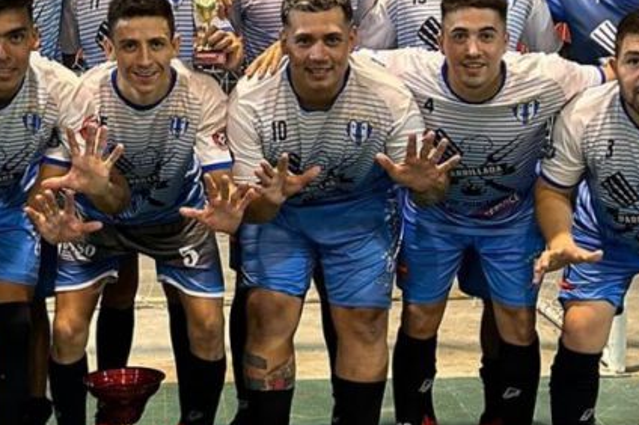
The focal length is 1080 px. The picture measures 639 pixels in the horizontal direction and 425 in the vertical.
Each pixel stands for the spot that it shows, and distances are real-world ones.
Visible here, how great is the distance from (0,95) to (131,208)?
19.0 inches

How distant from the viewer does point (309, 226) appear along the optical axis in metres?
3.03

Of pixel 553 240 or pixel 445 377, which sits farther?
pixel 445 377

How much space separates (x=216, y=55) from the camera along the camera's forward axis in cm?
289

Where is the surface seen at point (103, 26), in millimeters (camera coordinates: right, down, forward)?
(-657, -566, 3222)

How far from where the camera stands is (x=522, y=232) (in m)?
3.17

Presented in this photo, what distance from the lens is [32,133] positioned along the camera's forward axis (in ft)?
9.10

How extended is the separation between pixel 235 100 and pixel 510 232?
35.2 inches

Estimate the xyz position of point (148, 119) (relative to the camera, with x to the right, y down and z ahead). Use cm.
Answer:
(-46, -25, 284)

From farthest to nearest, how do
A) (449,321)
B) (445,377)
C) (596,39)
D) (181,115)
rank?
(449,321), (445,377), (596,39), (181,115)

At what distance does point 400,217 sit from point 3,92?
3.94 ft

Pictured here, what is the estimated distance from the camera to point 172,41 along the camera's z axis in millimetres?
2779

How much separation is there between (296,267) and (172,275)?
344 millimetres

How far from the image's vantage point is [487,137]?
9.91 feet

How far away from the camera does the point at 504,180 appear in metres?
3.09

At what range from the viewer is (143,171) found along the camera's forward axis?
9.47 feet

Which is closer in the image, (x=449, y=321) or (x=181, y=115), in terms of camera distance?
(x=181, y=115)

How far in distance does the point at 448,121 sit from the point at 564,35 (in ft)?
4.80

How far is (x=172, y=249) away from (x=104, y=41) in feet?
2.35

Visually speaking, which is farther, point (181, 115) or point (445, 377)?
point (445, 377)

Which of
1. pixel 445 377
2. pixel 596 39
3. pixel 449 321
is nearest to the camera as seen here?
pixel 596 39

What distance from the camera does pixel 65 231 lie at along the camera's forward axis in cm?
262

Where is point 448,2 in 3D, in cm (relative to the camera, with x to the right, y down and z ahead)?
(35, -57, 292)
